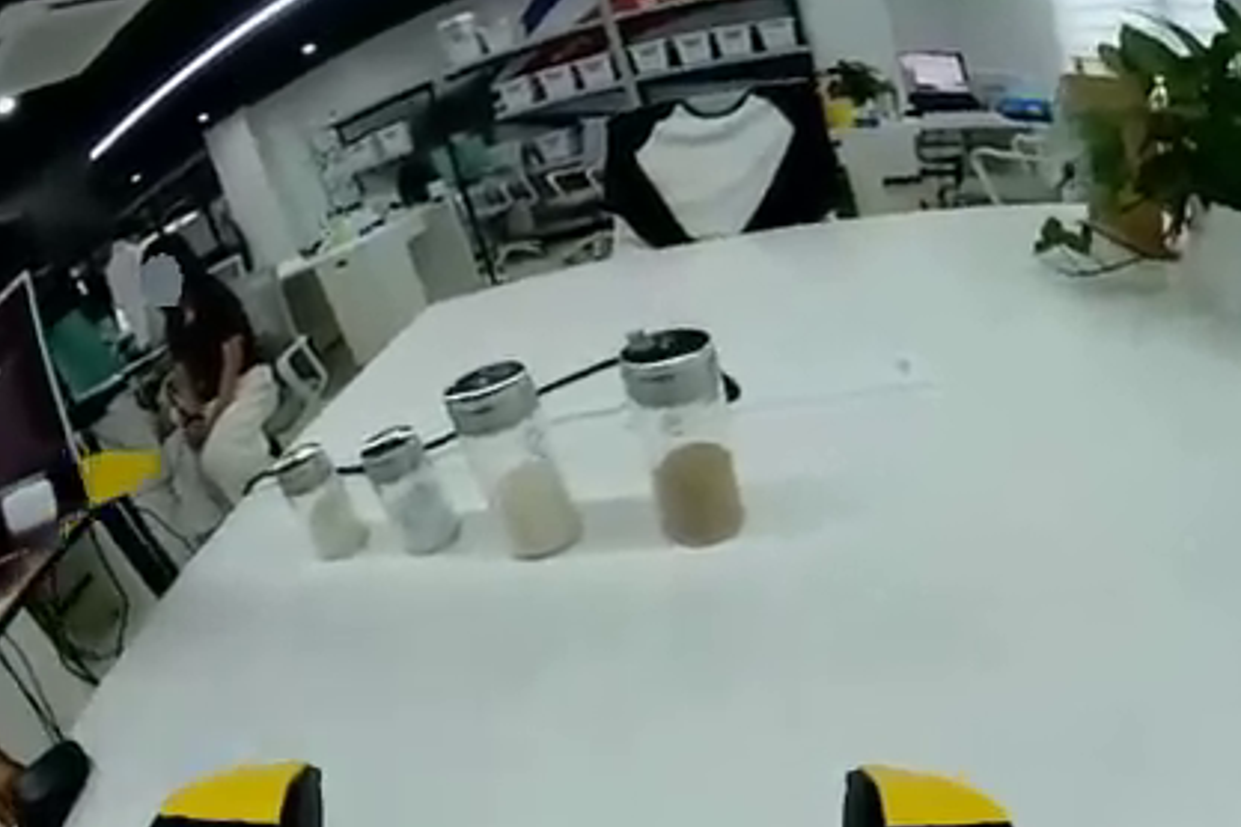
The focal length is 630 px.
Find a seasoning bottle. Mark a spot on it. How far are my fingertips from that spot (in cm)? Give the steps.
Where the fingertips would meet: at (634, 749), depth ≈ 12.8 cm
Seasoning bottle: at (492, 406), depth ≈ 35.8 cm
Forward = object depth - fingertip depth = 35.8 - 12.8 = 23.0 cm
Right of the fingertips ≈ -6.3 cm
Down from the fingertips ≈ -10.7 cm
Straight-line distance = sqrt(forward^2 + right^2 + down^2) = sqrt(23.0^2 + (-6.3)^2 + (-10.7)^2) = 26.1 cm
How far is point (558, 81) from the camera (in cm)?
412.1
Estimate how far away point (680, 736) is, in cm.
27.4
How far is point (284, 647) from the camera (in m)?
0.412
